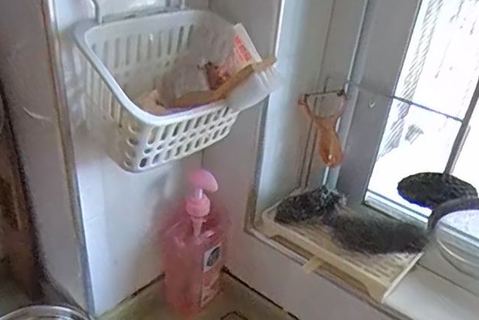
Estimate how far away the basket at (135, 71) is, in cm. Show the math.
Endpoints: (68, 33), (235, 33)
True span ≈ 19.7 cm
Apparent span = 235 − 68 = 167 px
Focal length ≈ 480 px
Distance = focal length × true span ÷ apparent span = 480 × 19.7 ÷ 167 = 56.6 cm
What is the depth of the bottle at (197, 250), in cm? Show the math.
Endpoints: (193, 172), (193, 313)
True span ≈ 22.9 cm
Apparent span = 313 − 172 = 141 px
Distance = focal length × true span ÷ apparent span = 480 × 22.9 ÷ 141 = 78.0 cm
